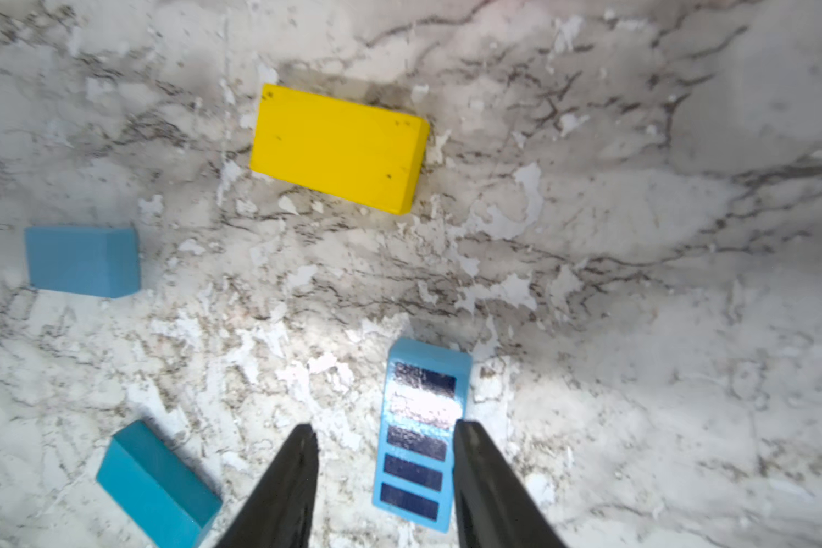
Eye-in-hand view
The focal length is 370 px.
If the image were flipped top to bottom before planning, on which side, right or left, would the light blue block at pixel <167, 501> appear?
=> Left.
Pulling a string tight with the light blue block at pixel <167, 501> as the anchor and the yellow block at pixel <343, 148> as the far end, which way does it stretch in the image, right or left?
=> Right.
Scanning upward from the bottom edge of the image, which of the light blue block at pixel <167, 501> or the yellow block at pixel <343, 148> do you hit first?
=> The light blue block.
